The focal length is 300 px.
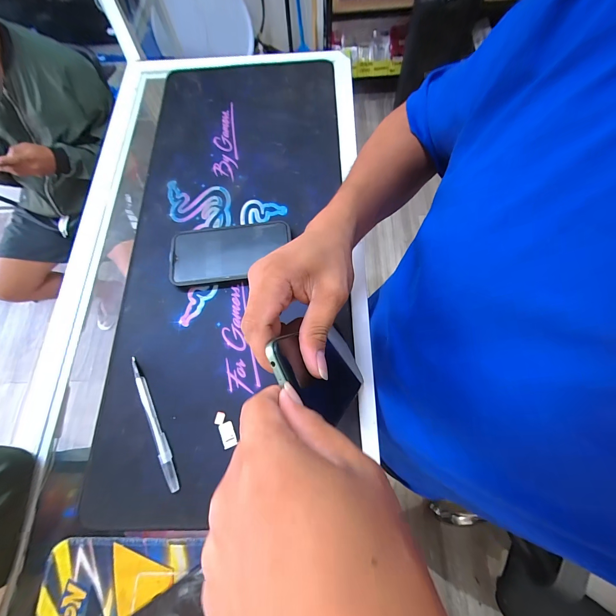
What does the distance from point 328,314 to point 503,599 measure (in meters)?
0.942

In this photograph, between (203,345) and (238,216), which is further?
(238,216)

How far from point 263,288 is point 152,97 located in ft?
1.866

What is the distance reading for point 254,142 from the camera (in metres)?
0.461

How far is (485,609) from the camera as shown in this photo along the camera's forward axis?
3.489ft

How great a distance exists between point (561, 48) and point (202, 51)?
220.0cm

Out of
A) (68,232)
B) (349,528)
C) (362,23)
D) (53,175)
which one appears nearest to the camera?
(349,528)

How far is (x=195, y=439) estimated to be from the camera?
0.325m

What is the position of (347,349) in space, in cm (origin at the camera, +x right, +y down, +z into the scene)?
(4.6, 4.8, 34.1)

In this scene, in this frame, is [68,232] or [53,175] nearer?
[53,175]

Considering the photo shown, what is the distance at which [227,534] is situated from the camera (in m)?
0.107

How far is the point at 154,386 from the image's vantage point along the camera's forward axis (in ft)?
1.122

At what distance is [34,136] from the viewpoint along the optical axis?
2.827 feet

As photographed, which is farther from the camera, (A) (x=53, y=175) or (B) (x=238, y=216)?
(A) (x=53, y=175)

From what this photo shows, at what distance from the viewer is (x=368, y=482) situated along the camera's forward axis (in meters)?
0.122

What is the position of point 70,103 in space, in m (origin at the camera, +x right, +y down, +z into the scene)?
(-0.666, -0.573, 0.830)

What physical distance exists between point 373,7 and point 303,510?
2.249m

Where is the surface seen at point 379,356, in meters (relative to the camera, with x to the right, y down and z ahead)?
(0.078, 0.053, 0.324)

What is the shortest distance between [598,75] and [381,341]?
238 millimetres

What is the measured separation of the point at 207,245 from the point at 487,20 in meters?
2.201

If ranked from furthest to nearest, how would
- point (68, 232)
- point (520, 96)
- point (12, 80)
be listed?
point (68, 232) > point (12, 80) > point (520, 96)

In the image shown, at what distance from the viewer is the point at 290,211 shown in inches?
16.48

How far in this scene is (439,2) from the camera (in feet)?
4.634
